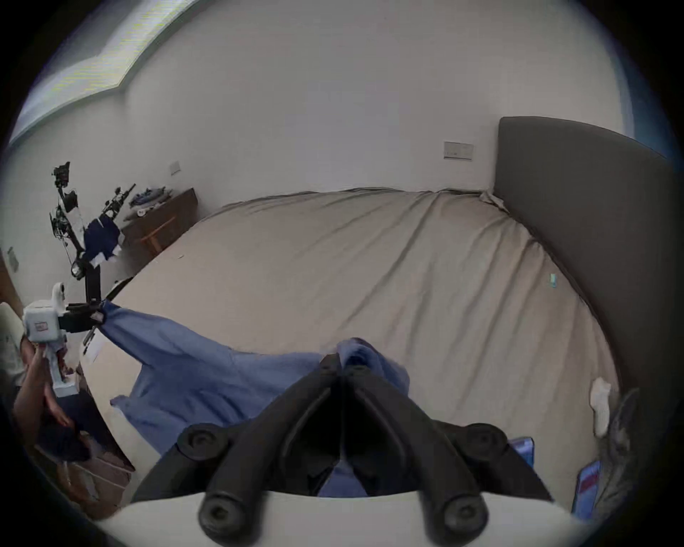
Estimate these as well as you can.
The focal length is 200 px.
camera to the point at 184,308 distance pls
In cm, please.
about 51.0cm
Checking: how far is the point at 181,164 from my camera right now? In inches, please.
about 48.6in
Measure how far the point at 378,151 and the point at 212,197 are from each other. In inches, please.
about 54.0in
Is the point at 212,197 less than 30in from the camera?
no
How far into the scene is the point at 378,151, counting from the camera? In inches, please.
about 40.1in
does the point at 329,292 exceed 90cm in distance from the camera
no
